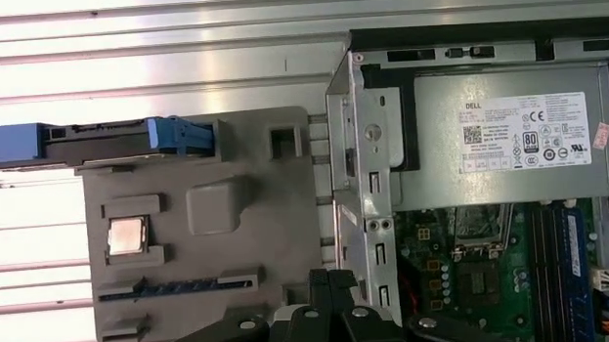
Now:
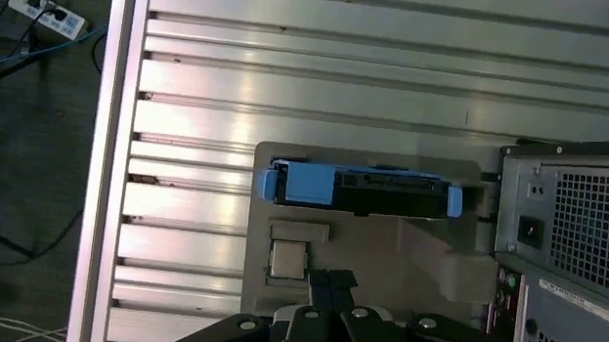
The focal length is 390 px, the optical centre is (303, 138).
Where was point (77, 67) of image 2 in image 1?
hidden
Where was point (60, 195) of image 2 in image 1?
hidden
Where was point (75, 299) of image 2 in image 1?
out of view
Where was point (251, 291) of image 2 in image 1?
[98, 275]
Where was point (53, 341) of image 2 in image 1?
out of view
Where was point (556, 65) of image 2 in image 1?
out of view
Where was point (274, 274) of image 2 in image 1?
[113, 252]
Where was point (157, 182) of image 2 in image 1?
out of view
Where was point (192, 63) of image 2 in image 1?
[12, 63]
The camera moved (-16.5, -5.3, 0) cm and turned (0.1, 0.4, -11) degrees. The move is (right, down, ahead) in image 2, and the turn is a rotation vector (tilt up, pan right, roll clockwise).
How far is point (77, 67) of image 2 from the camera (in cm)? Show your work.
Same point in image 1: hidden, so can't triangulate
Depth by eye ≈ 119.8 cm
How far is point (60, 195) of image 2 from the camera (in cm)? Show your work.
Same point in image 1: hidden, so can't triangulate
Depth by eye ≈ 117.9 cm
